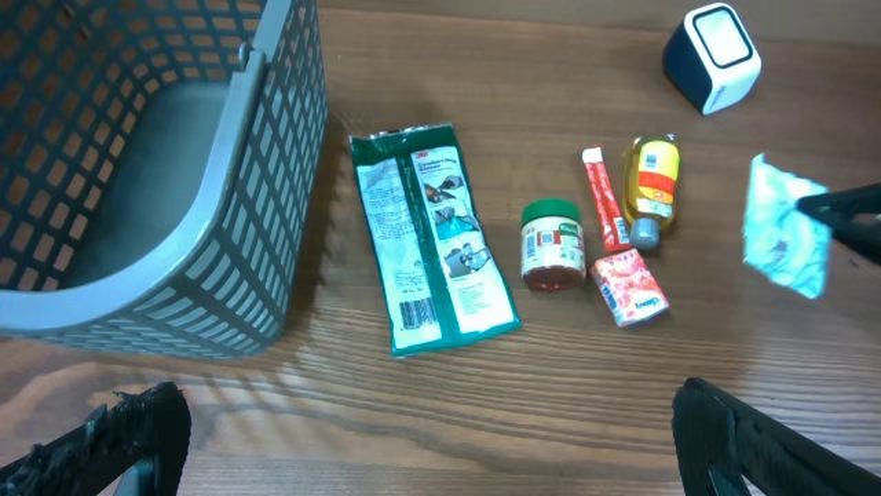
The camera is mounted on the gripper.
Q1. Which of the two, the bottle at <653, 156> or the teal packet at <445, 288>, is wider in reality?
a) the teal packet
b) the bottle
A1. a

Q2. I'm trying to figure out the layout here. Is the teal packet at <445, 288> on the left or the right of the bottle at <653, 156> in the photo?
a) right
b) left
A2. b

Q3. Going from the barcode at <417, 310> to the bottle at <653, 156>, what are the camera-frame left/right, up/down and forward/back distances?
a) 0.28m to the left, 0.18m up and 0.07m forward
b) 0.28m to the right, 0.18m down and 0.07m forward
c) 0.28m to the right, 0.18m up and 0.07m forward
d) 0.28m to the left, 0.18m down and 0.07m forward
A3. c

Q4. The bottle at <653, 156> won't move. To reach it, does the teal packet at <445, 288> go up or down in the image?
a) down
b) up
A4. b

